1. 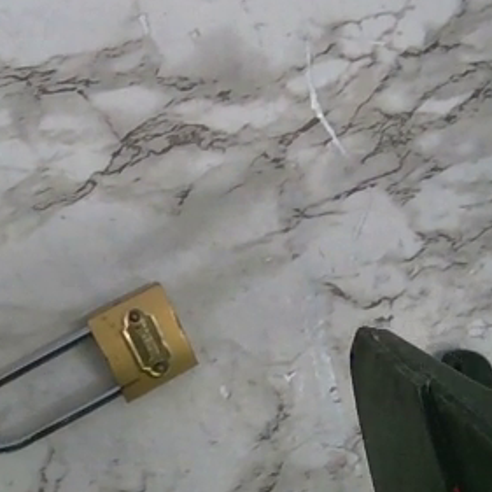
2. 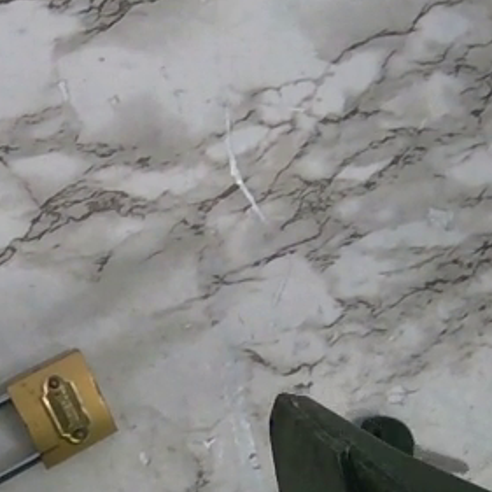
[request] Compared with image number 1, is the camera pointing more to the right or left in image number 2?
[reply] right
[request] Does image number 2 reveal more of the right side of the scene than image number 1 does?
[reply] yes
